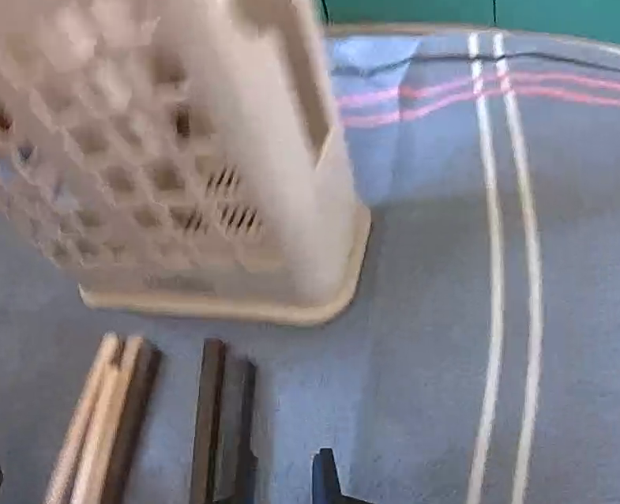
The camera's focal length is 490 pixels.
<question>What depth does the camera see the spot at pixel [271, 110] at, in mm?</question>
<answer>136 mm or so.</answer>
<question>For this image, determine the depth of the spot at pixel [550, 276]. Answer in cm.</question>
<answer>It's about 17.6 cm away.</answer>
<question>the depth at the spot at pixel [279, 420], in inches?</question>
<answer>Roughly 6.8 in from the viewpoint.</answer>
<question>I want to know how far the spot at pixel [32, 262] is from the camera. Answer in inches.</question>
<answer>Around 10.4 in.</answer>
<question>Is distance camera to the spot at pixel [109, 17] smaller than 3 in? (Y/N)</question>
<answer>N</answer>
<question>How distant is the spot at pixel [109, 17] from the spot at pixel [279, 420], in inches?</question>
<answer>Best guess: 5.7 in.</answer>
